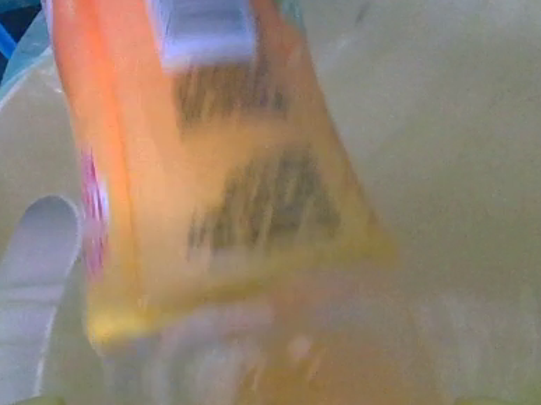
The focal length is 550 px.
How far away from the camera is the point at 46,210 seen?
15.4 cm

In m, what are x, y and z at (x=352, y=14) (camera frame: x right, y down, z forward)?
(0.029, -0.066, 0.196)

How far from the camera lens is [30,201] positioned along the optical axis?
151mm

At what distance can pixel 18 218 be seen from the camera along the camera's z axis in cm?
14.8

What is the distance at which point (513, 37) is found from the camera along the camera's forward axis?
196 mm

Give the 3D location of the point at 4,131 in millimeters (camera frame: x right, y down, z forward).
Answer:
(-75, -20, 153)

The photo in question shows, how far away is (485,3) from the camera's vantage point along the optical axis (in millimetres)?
190

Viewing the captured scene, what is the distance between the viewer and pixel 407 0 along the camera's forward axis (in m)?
0.194

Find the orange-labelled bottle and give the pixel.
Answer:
[207, 118]

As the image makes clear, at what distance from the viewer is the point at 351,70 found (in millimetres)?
210

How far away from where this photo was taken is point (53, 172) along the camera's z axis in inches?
6.11
